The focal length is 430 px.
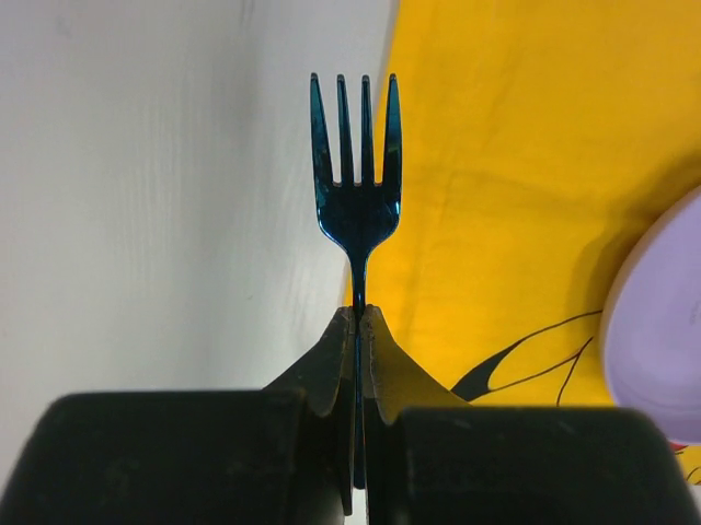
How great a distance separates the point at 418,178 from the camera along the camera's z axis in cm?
22.2

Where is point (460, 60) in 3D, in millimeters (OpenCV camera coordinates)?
(50, -96, 202)

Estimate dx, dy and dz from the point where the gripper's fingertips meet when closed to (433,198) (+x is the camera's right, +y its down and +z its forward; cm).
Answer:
(4.0, -5.4, 7.8)

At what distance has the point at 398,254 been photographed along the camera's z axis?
0.238 meters

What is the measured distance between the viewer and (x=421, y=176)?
8.74 inches

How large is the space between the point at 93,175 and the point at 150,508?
0.221 m

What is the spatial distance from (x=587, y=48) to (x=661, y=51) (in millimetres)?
38

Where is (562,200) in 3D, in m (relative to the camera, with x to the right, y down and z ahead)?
(0.114, -0.034, 0.234)

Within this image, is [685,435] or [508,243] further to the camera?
[685,435]

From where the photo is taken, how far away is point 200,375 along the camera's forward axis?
0.259 m

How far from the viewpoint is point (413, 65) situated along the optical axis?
0.659 feet

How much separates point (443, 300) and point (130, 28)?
8.12 inches

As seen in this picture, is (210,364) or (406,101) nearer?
(406,101)

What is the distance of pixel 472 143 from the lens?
218 millimetres

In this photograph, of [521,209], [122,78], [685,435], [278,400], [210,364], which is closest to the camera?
[278,400]

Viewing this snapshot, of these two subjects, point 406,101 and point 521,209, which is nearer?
point 406,101

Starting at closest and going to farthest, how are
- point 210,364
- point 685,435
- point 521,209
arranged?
point 521,209 < point 210,364 < point 685,435

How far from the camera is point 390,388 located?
0.079 meters

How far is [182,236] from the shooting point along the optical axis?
0.224 meters

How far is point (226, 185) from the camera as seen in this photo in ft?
0.709

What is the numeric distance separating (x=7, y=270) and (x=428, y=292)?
228mm

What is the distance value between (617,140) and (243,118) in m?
0.193

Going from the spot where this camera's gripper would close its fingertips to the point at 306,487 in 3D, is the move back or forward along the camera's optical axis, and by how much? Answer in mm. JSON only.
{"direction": "back", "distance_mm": 103}

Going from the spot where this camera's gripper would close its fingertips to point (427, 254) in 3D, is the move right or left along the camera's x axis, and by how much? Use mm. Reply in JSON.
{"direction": "right", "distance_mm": 39}

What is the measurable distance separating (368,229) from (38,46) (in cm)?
17.4

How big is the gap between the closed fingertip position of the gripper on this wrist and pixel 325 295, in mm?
98

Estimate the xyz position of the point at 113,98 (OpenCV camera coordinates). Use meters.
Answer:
(-0.112, -0.076, 0.196)
